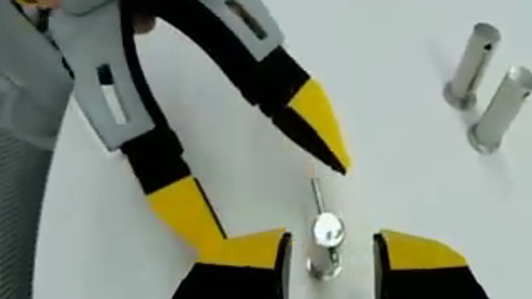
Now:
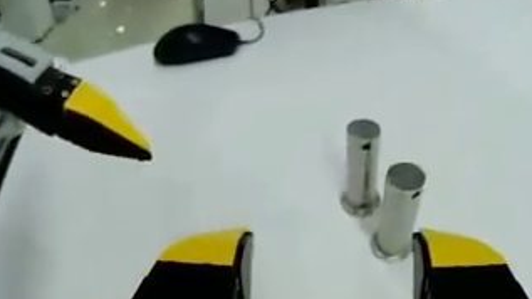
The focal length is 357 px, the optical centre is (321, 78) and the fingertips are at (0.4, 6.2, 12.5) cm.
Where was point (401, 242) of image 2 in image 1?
[495, 136]
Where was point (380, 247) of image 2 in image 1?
[477, 138]
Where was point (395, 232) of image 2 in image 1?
[494, 125]
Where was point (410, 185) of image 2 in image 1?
[526, 84]
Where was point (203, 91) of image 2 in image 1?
out of view
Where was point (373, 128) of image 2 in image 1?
[494, 33]
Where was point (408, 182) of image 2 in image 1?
[524, 81]
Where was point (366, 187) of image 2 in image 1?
[471, 85]
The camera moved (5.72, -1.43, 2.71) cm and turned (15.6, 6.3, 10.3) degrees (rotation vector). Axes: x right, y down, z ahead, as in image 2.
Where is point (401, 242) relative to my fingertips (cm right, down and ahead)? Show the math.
In image 1: (495, 136)
Lens distortion: too large to triangulate
Estimated depth ≈ 17.9 cm
Right of the camera ≈ 4.4 cm
Down from the camera ≈ 9.1 cm
From the fingertips = (right, down, depth) − fingertips = (4.4, 9.1, 17.9) − (0.4, 6.2, 12.5) = (4.0, 2.9, 5.4) cm
Is that point where the fingertips would close? no
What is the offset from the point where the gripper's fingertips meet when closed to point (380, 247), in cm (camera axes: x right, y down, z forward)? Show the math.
In image 1: (477, 138)
Lens distortion: too large to triangulate
Estimated depth ≈ 19.0 cm
Right of the camera ≈ 3.4 cm
Down from the camera ≈ 9.9 cm
From the fingertips = (right, down, depth) − fingertips = (3.4, 9.9, 19.0) − (0.4, 6.2, 12.5) = (3.0, 3.7, 6.5) cm
Is that point where the fingertips would close? no
